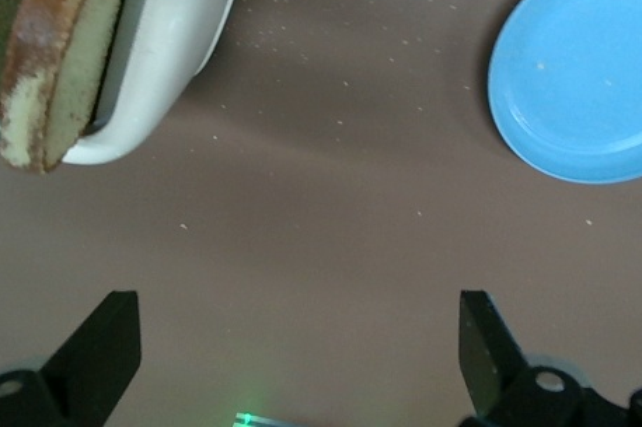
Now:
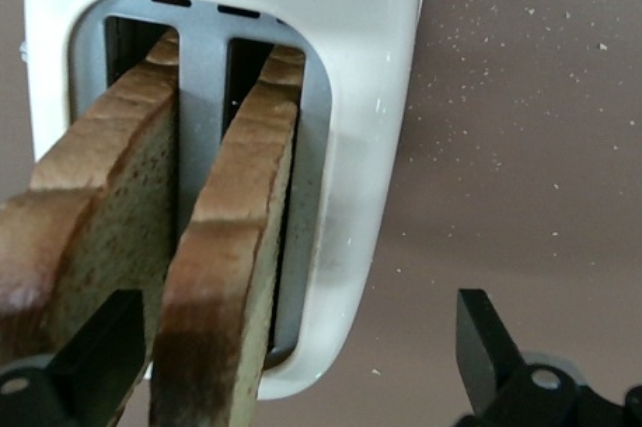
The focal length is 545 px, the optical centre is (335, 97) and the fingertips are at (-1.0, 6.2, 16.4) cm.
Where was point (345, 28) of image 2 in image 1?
out of view
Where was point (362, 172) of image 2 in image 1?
out of view
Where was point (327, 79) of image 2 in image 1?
out of view
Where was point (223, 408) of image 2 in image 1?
[55, 65]
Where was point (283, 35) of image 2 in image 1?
out of view
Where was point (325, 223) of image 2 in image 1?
[147, 16]
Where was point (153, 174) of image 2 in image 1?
out of view
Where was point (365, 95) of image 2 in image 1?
out of view
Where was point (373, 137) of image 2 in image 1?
out of view
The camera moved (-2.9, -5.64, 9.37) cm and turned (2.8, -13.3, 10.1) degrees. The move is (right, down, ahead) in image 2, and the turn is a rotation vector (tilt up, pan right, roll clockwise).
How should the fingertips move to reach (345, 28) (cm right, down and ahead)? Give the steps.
In image 1: out of view, so can't triangulate
Depth by eye ~ 16.1 cm
Right of the camera = (x - centre x) * depth / focal length = (345 - 335) * 16.1 / 545 = 0.3 cm
Down from the camera = (y - centre y) * depth / focal length = (28 - 97) * 16.1 / 545 = -2.0 cm
Offset = (right, down, depth) - fingertips = (0.3, -2.0, 16.1) - (-1.0, 6.2, 16.4) = (1.3, -8.2, -0.3) cm
Between the fingers? no
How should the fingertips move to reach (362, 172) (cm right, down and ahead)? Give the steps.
In image 1: out of view, so can't triangulate
Depth by eye ~ 17.9 cm
Right of the camera = (x - centre x) * depth / focal length = (362 - 335) * 17.9 / 545 = 0.9 cm
Down from the camera = (y - centre y) * depth / focal length = (172 - 97) * 17.9 / 545 = 2.5 cm
Offset = (right, down, depth) - fingertips = (0.9, 2.5, 17.9) - (-1.0, 6.2, 16.4) = (1.9, -3.7, 1.5) cm
Between the fingers? no
